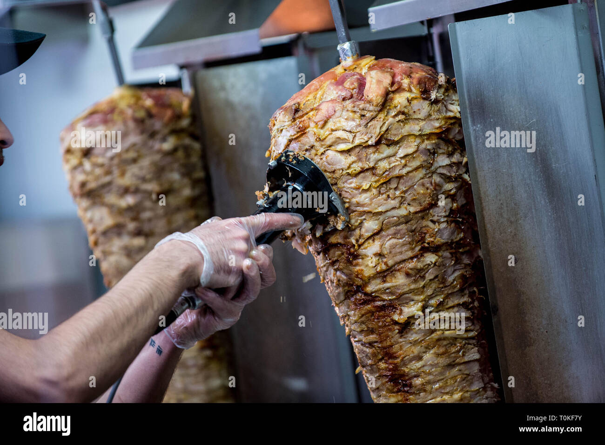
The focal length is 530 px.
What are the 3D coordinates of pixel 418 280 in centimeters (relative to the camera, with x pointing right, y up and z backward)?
(22, -11, -99)

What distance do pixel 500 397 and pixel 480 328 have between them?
0.15 meters

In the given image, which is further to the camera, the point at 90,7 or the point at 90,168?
the point at 90,7

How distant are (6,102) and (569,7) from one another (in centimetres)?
213

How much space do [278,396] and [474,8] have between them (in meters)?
1.27

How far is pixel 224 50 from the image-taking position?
1526mm

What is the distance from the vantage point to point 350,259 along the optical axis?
1016 millimetres

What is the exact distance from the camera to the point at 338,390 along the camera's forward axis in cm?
158

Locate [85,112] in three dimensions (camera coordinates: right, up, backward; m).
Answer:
(-0.70, 0.35, -1.69)

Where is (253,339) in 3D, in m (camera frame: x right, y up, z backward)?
(-0.16, -0.39, -1.75)

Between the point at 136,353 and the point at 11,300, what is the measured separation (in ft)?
6.09

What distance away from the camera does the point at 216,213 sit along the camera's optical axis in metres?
1.79

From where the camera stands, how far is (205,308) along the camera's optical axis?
107 cm

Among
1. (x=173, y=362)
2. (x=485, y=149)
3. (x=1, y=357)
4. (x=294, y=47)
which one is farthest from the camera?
(x=294, y=47)

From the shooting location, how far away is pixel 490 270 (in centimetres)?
97

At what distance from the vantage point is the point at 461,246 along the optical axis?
102 cm

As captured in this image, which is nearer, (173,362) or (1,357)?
(1,357)

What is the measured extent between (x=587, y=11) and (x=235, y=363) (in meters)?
1.48

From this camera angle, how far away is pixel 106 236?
1700 mm

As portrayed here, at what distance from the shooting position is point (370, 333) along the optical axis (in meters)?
1.05

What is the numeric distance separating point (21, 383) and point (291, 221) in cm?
50

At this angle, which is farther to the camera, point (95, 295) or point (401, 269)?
point (95, 295)

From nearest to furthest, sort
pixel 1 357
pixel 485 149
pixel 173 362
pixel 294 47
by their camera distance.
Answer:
pixel 1 357 < pixel 485 149 < pixel 173 362 < pixel 294 47
